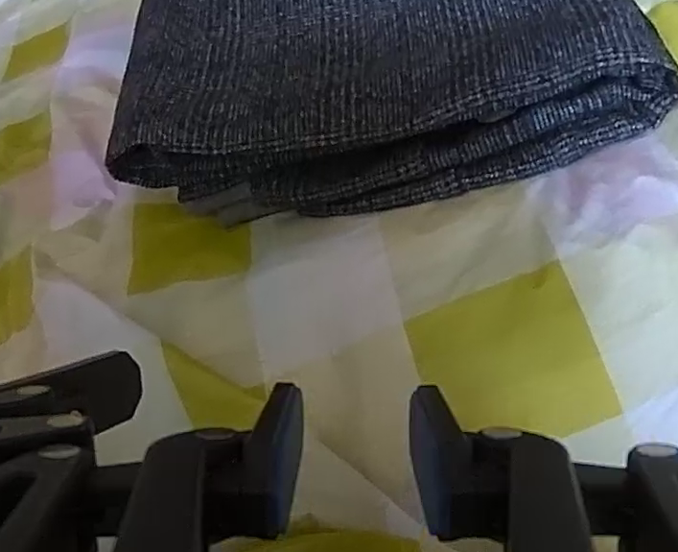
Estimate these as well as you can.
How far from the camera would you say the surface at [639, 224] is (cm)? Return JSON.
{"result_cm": 22.3}
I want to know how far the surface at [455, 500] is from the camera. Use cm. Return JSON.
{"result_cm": 8.9}
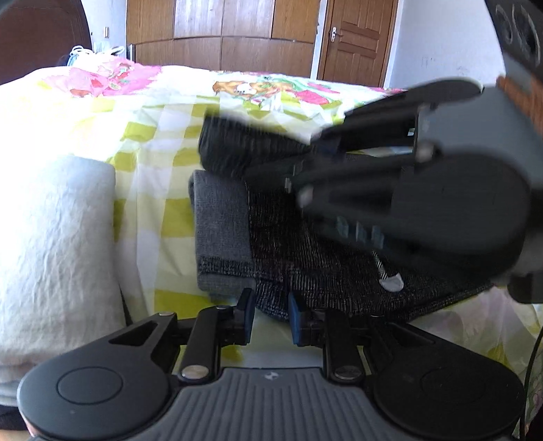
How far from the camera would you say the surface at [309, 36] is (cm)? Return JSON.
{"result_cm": 190.6}
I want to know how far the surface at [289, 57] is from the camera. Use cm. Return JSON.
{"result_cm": 201.5}
